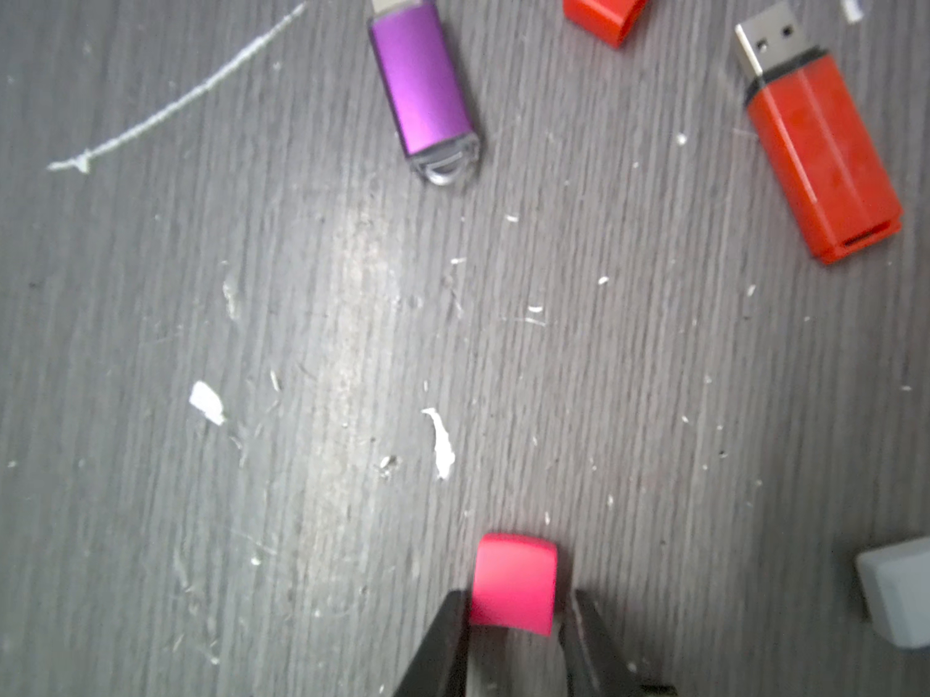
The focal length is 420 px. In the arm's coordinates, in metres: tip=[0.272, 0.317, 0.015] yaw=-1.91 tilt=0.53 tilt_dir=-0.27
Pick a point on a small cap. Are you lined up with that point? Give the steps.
Small cap: pixel (513, 572)
Where the gripper would land: (527, 609)
Gap right in the picture ≈ -0.002 m
Gap up in the picture ≈ 0.010 m
Picture right, in the arm's axes = (cos(yaw), sin(yaw)) = (cos(-1.91), sin(-1.91)) = (-0.333, -0.943)
Picture up, in the arm's axes = (-sin(yaw), cos(yaw)) = (0.943, -0.333)
Move = gap right * picture right + gap up * picture up = -0.002 * (-0.333, -0.943) + 0.010 * (0.943, -0.333) = (0.010, -0.001) m
New position = tip + move = (0.272, 0.317) + (0.010, -0.001) = (0.282, 0.316) m
Distance to move = sqrt(0.010^2 + (-0.001)^2) = 0.010 m
Lined up (within 0.02 m)? 0.010 < 0.02, so yes
